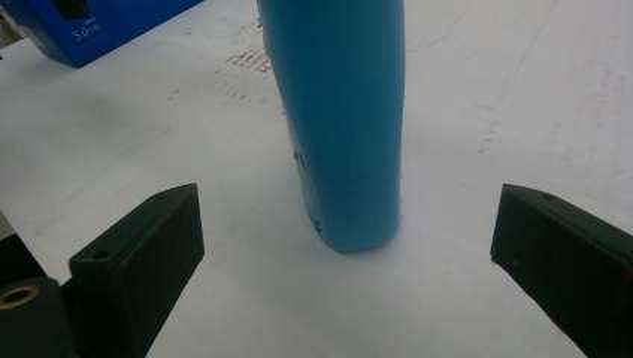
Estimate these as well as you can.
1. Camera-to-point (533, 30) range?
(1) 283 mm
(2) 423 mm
(1)
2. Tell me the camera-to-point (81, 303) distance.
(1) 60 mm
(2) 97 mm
(1)
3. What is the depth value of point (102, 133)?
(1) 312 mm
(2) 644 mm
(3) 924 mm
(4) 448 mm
(1)
